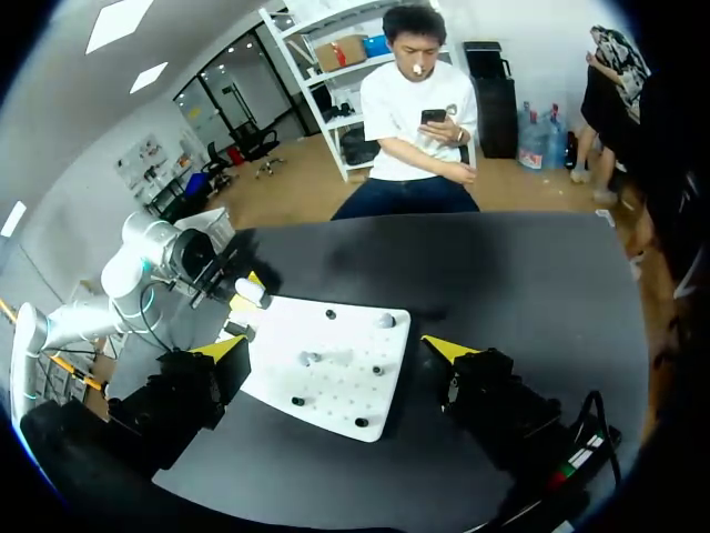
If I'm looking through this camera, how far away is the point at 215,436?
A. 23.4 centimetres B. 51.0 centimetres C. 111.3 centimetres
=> A
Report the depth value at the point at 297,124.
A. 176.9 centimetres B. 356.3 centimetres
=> B
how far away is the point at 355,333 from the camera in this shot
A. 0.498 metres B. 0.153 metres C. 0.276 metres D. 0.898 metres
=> C
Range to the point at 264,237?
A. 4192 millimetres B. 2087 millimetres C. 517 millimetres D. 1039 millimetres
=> C
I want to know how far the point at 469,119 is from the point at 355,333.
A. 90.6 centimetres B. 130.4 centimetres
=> A
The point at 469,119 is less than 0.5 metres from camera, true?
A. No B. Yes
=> A
